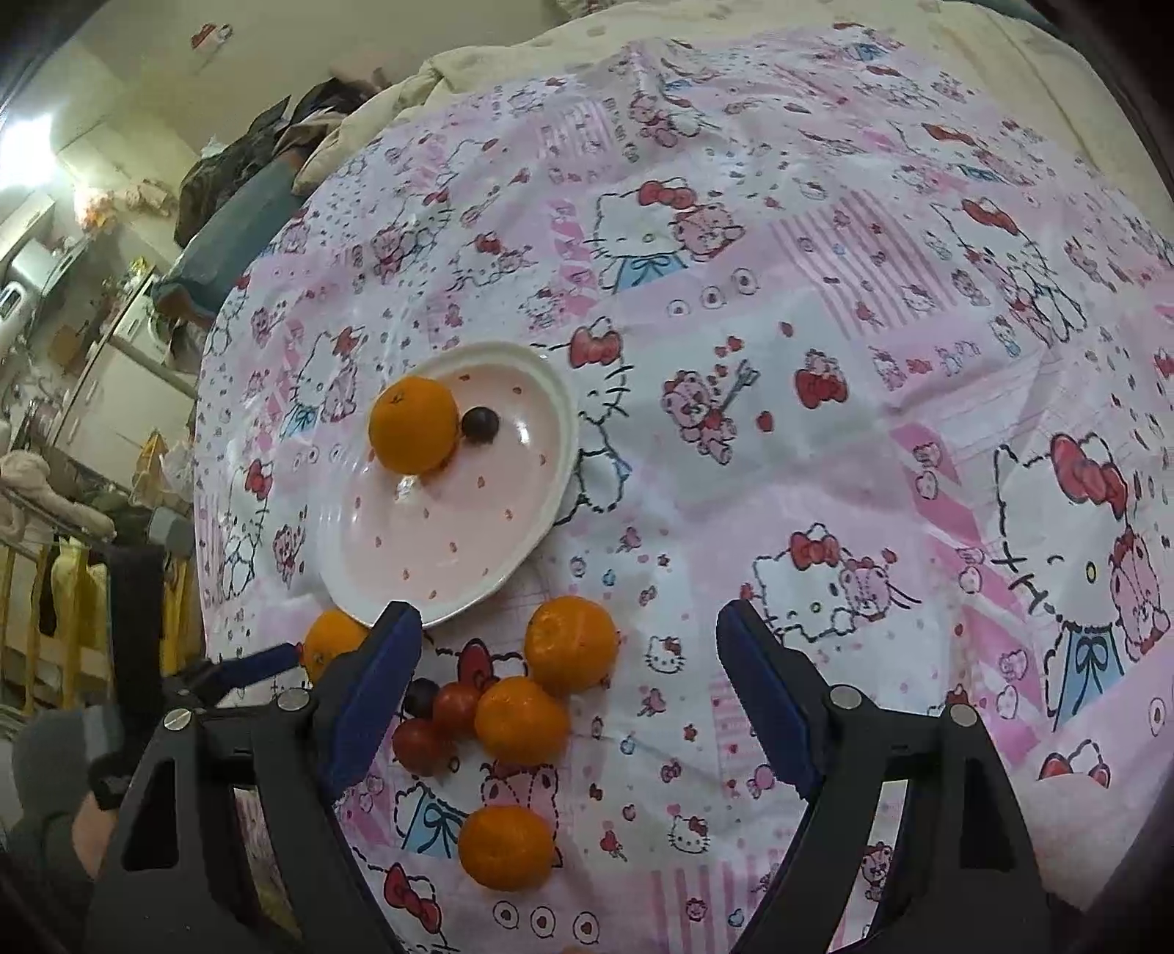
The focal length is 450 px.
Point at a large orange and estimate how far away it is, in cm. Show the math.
Pixel: (572, 641)
Edges: (525, 655), (616, 632)
Apparent span = √((616 − 525)² + (655 − 632)²) = 94 px
Real span ≈ 4.1 cm
Depth = focal length × real span ÷ apparent span = 450 × 4.1 ÷ 94 = 19.6 cm
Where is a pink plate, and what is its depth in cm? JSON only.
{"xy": [438, 541], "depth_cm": 27.0}
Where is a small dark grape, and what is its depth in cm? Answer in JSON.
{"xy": [478, 425], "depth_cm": 28.5}
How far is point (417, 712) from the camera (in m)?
0.213
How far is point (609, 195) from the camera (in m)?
0.335
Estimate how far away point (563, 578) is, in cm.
22.4
